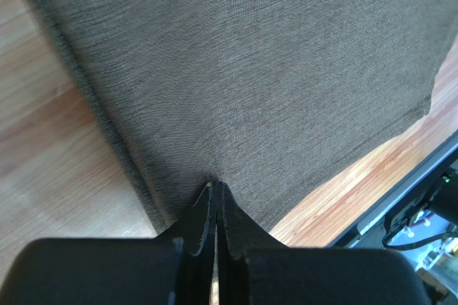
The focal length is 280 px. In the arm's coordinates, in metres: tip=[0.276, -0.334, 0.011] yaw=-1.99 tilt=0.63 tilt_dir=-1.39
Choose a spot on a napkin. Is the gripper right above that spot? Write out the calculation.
Napkin: at (261, 83)
Going straight down, the gripper lands at: (211, 185)
Gap right in the picture ~ 0.028 m
Gap up in the picture ~ 0.054 m
Picture right, in the arm's axes = (cos(yaw), sin(yaw)) = (cos(-1.99), sin(-1.99)) = (-0.407, -0.913)
Picture up, in the arm's axes = (-sin(yaw), cos(yaw)) = (0.913, -0.407)
Move = gap right * picture right + gap up * picture up = 0.028 * (-0.407, -0.913) + 0.054 * (0.913, -0.407) = (0.038, -0.048) m
Target = tip + move = (0.276, -0.334) + (0.038, -0.048) = (0.314, -0.382) m
Distance to move = sqrt(0.038**2 + (-0.048)**2) = 0.061 m
Lined up (within 0.02 m)? 0.061 >= 0.02, so no
